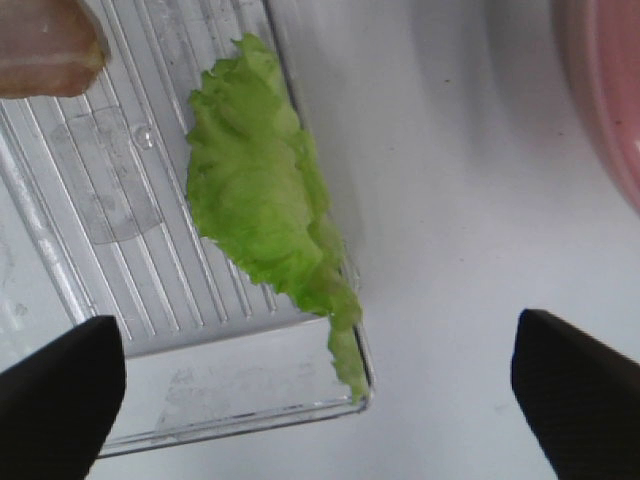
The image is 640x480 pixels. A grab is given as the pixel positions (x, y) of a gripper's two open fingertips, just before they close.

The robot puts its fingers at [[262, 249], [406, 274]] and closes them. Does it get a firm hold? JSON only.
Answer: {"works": true}

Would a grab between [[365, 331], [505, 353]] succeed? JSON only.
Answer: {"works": false, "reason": "finger_hits_object"}

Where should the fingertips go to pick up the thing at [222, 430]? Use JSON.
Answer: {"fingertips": [[242, 286], [424, 326]]}

